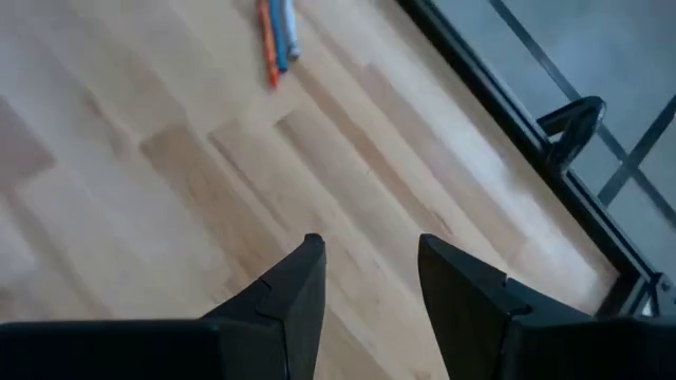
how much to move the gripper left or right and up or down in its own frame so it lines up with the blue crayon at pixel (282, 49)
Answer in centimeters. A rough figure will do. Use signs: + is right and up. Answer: -6, 7
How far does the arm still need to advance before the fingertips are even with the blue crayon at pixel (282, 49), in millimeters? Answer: 218
